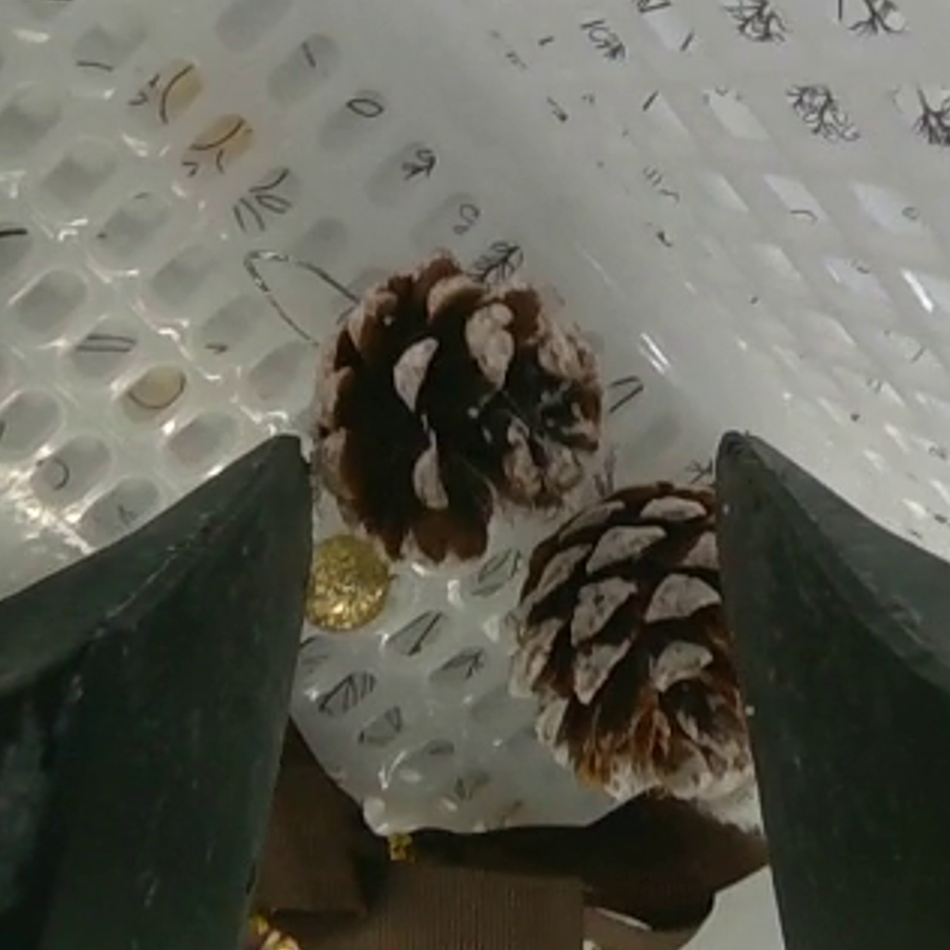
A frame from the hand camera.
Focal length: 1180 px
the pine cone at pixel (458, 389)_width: 3.6 cm
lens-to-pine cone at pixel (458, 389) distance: 14.9 cm
